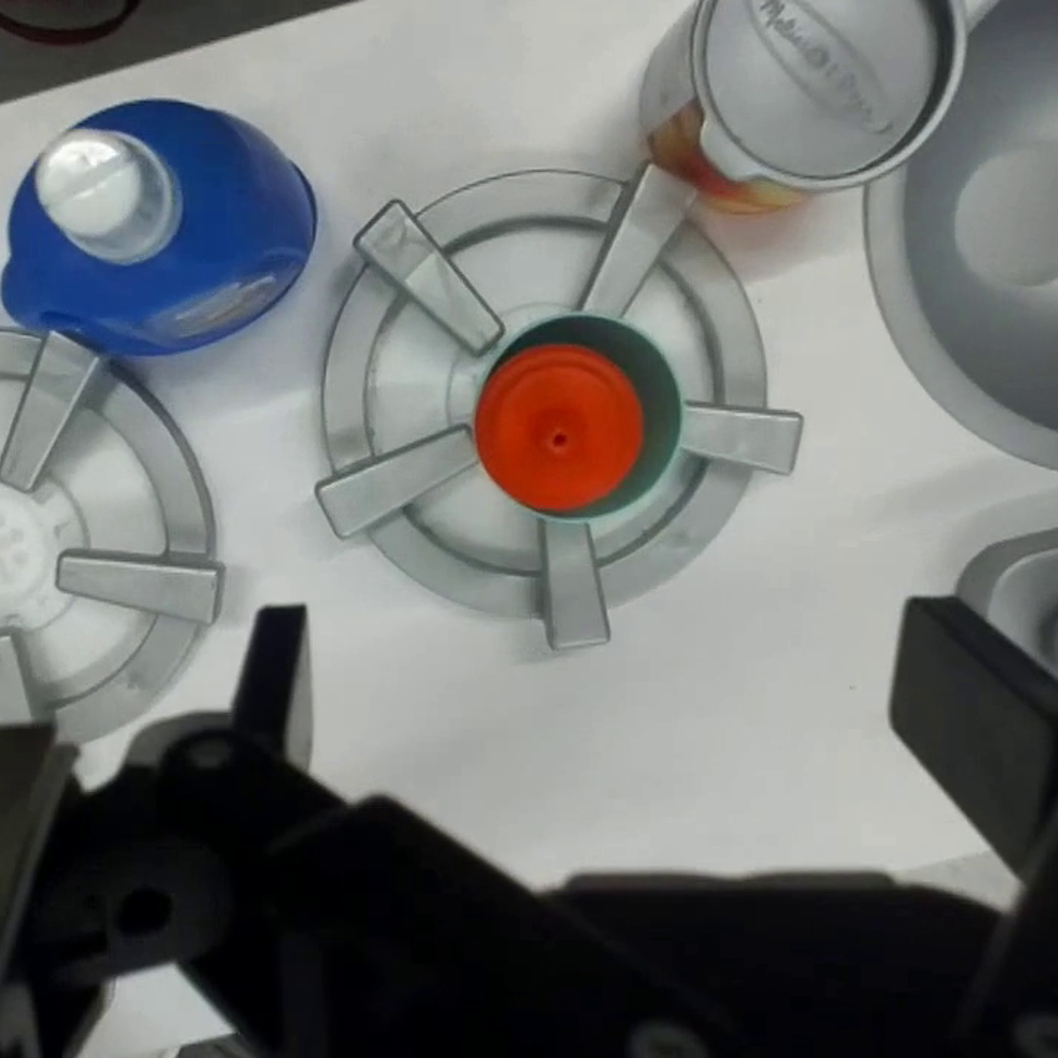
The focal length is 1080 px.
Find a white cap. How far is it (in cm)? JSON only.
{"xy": [103, 178], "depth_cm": 19.8}
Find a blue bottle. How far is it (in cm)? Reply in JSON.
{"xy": [162, 215], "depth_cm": 21.3}
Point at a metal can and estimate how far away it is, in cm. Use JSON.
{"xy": [797, 90], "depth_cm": 26.1}
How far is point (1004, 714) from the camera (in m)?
0.132
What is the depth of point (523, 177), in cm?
31.1
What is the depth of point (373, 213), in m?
0.320
